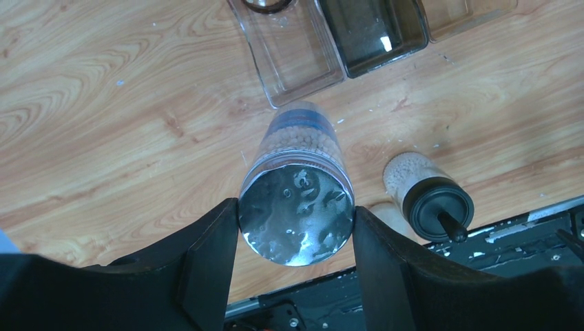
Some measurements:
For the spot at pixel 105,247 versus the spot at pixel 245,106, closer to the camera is the spot at pixel 245,106.
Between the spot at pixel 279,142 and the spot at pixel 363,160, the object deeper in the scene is the spot at pixel 363,160.
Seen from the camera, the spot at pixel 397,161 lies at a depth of 368 millimeters.
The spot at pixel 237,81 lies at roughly 355 millimeters from the camera.
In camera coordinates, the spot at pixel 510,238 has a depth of 416 millimeters.
